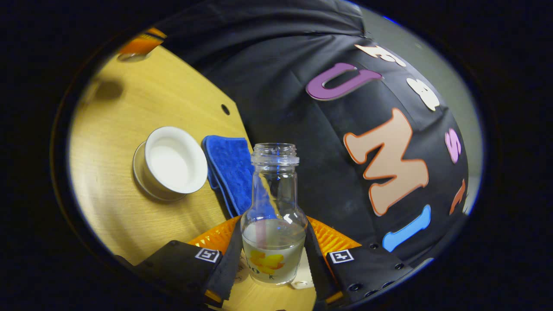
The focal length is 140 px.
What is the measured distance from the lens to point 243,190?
0.32 m

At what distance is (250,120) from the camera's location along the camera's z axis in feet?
1.96

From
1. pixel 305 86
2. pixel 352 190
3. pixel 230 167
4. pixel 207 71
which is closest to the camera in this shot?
pixel 230 167

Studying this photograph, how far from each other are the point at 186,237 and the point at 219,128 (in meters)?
0.38

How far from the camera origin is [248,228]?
95 millimetres

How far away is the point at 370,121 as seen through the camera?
39.3 centimetres

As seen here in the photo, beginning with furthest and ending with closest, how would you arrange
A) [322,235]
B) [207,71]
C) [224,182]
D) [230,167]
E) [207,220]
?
1. [207,71]
2. [230,167]
3. [224,182]
4. [207,220]
5. [322,235]

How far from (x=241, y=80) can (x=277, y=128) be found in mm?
352

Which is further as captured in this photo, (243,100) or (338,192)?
(243,100)

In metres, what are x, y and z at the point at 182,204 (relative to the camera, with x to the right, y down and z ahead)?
(-0.160, 0.087, 0.178)

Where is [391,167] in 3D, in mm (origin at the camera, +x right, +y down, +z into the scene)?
(386, 34, 346)

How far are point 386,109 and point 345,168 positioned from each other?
0.32m

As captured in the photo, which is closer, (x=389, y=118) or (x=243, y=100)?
(x=389, y=118)

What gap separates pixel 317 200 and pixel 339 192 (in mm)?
82

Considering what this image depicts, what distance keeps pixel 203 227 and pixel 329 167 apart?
16.19 inches

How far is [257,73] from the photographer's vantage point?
20.42 inches

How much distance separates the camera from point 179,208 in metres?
0.17

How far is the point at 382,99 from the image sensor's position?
37.8cm

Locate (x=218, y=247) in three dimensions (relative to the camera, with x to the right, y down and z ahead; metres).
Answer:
(-0.043, 0.073, 0.073)

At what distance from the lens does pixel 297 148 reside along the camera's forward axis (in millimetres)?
494

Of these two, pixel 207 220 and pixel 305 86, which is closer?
pixel 207 220

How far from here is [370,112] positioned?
395 millimetres

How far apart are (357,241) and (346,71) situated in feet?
2.48
